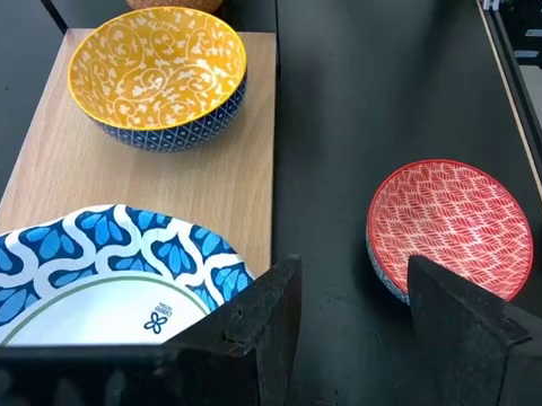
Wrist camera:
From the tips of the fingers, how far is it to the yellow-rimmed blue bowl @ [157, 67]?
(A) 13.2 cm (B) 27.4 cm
B
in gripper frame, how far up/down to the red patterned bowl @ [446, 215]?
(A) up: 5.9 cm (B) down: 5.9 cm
B
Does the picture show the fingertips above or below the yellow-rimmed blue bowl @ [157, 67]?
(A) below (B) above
A
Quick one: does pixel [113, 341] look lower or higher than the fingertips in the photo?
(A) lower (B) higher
A
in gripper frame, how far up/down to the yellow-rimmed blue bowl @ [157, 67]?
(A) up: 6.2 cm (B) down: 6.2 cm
A
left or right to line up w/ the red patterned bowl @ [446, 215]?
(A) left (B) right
B
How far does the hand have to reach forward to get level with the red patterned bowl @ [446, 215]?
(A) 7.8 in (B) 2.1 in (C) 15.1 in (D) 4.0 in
A
